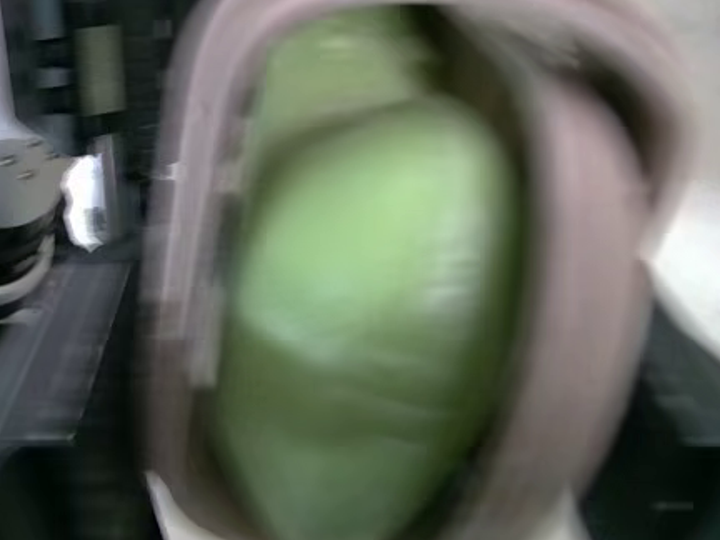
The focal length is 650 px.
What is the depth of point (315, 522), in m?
0.063
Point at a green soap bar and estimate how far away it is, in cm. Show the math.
Location: (364, 344)
Edge pixels: (229, 304), (505, 345)
Span in the image = √((505 - 229)² + (345 - 304)²) = 279 px
Physical span ≈ 2.5 cm
Depth = focal length × physical span / span in the image = 650 × 2.5 / 279 = 5.8 cm
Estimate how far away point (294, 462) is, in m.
0.062
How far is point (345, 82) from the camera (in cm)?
6.5
